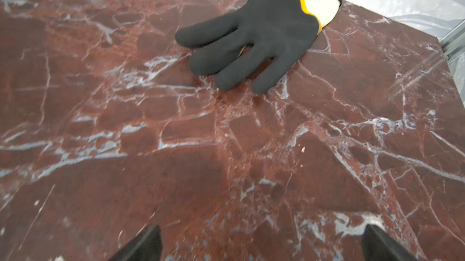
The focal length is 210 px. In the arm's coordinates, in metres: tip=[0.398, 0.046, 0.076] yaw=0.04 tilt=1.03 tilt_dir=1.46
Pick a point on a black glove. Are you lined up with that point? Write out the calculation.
Black glove: at (259, 27)
Going straight down, the gripper lands at: (239, 239)
Offset right in the image ≈ 0.007 m
Offset up in the image ≈ 0.191 m
Image right, in the arm's axes = (cos(yaw), sin(yaw)) = (cos(0.04), sin(0.04)) = (0.999, 0.040)
Image up, in the arm's axes = (-sin(yaw), cos(yaw)) = (-0.040, 0.999)
Move = offset right × image right + offset up × image up = 0.007 × (0.999, 0.040) + 0.191 × (-0.040, 0.999) = (-0.001, 0.191) m
Target = tip + move = (0.398, 0.046) + (-0.001, 0.191) = (0.397, 0.237) m
Length of the move = √((-0.001)² + 0.191²) = 0.191 m
Lined up (within 0.02 m)? 0.191 ≥ 0.02, so no
